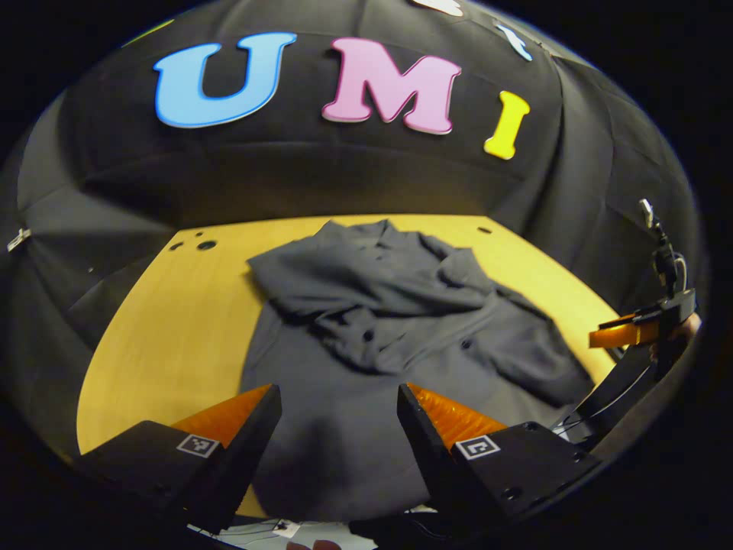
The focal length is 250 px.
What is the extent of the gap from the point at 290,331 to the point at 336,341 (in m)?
0.067

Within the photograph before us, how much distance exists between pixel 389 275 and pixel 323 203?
44.0cm

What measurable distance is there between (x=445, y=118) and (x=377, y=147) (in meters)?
0.227

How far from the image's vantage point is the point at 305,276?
0.345 metres

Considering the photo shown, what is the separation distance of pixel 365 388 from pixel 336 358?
0.175 ft

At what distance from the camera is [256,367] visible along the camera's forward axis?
0.240 metres

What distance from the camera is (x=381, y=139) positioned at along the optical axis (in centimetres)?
54.0

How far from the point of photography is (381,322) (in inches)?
11.15

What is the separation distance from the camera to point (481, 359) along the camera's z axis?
0.274 meters

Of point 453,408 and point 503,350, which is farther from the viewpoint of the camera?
point 503,350

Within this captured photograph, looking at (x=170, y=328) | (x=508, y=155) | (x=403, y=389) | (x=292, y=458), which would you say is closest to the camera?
(x=403, y=389)

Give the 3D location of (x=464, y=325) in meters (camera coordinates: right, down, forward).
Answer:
(0.132, 0.074, 0.302)

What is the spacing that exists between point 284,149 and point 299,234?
0.820 feet

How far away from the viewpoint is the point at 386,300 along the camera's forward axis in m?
0.302

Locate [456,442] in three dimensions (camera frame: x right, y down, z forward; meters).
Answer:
(0.036, 0.069, 0.065)

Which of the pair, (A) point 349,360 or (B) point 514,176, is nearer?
(A) point 349,360

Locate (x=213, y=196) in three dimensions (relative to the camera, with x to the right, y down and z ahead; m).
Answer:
(-0.399, -0.241, 0.525)

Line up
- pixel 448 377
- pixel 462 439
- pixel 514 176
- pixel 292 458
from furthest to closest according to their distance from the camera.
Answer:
pixel 514 176
pixel 448 377
pixel 292 458
pixel 462 439

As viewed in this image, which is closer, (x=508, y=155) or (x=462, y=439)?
(x=462, y=439)

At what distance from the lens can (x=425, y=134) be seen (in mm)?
553

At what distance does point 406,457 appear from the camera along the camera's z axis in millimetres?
165

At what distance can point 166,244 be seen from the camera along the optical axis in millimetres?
499

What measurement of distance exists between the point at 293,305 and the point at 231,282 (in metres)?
0.187
